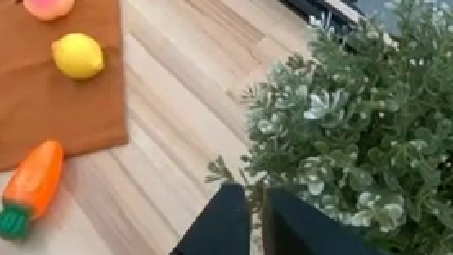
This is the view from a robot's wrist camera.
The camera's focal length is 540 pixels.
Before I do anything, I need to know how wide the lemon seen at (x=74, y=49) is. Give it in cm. approximately 4.3 cm
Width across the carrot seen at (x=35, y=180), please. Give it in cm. approximately 3.8 cm
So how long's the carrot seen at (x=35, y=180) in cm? approximately 9.0 cm
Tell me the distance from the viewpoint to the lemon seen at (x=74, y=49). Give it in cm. approximately 50.1 cm
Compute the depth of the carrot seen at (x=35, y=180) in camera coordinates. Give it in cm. approximately 44.9 cm
